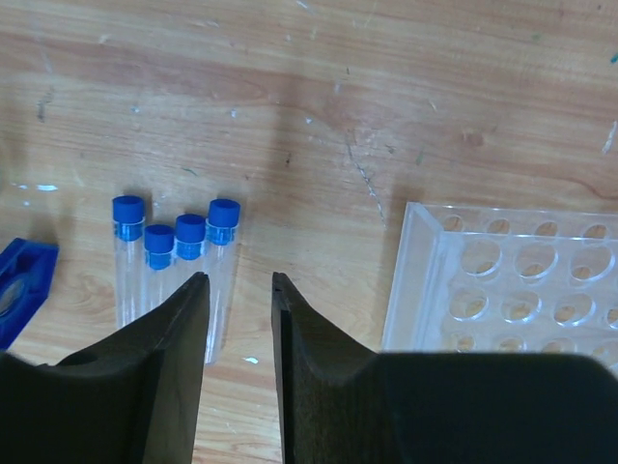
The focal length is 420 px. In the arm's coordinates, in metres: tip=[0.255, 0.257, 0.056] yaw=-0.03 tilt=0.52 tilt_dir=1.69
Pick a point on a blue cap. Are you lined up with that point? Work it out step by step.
Blue cap: pixel (225, 208)
Where the gripper would land: (250, 245)
Gap right in the image: about -0.010 m
Gap up in the image: about 0.019 m
Image right, in the arm's axes = (cos(yaw), sin(yaw)) = (cos(-0.03), sin(-0.03)) = (1.000, -0.030)
Image up, in the arm's axes = (-sin(yaw), cos(yaw)) = (0.030, 1.000)
Move = gap right * image right + gap up * image up = -0.010 * (1.000, -0.030) + 0.019 * (0.030, 1.000) = (-0.009, 0.019) m
Goal = tip + move = (0.255, 0.257) + (-0.009, 0.019) = (0.246, 0.276) m
Length of the move = sqrt((-0.009)^2 + 0.019^2) = 0.021 m
Lined up (within 0.02 m)? 0.021 >= 0.02, so no
